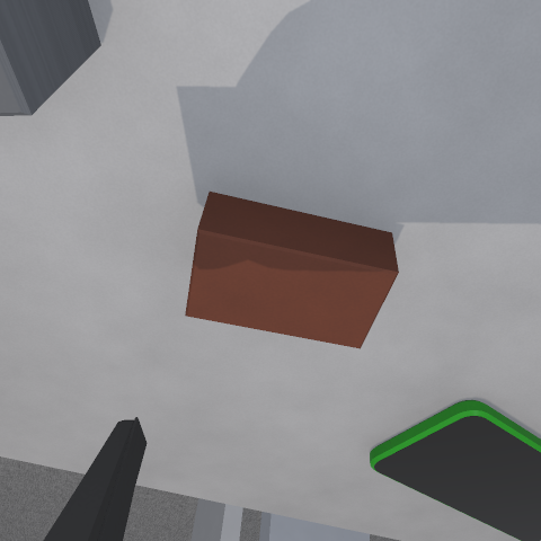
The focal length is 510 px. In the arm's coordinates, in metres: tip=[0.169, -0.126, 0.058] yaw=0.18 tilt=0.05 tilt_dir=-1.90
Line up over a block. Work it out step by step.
Block: at (289, 272)
Going straight down, the gripper lands at: (346, 275)
Offset right in the image ≈ -0.017 m
Offset up in the image ≈ 0.001 m
Image right, in the arm's axes = (cos(yaw), sin(yaw)) = (cos(0.18), sin(0.18)) = (0.984, 0.179)
Image up, in the arm's axes = (-sin(yaw), cos(yaw)) = (-0.179, 0.984)
Move = offset right · image right + offset up · image up = -0.017 · (0.984, 0.179) + 0.001 · (-0.179, 0.984) = (-0.017, -0.002) m
New position = tip + move = (0.169, -0.126) + (-0.017, -0.002) = (0.152, -0.128) m
Distance to move = √((-0.017)² + (-0.002)²) = 0.017 m
Lined up already (within 0.02 m)? 0.017 < 0.02, so yes
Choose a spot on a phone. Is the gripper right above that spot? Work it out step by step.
Phone: at (486, 471)
Going straight down, the gripper lands at: (346, 275)
Offset right in the image ≈ 0.077 m
Offset up in the image ≈ -0.144 m
Image right, in the arm's axes = (cos(yaw), sin(yaw)) = (cos(0.18), sin(0.18)) = (0.984, 0.179)
Image up, in the arm's axes = (-sin(yaw), cos(yaw)) = (-0.179, 0.984)
Move = offset right · image right + offset up · image up = 0.077 · (0.984, 0.179) + (-0.144) · (-0.179, 0.984) = (0.102, -0.128) m
New position = tip + move = (0.169, -0.126) + (0.102, -0.128) = (0.271, -0.254) m
Distance to move = √(0.102² + (-0.128)²) = 0.164 m
Lined up (within 0.02 m)? 0.164 ≥ 0.02, so no
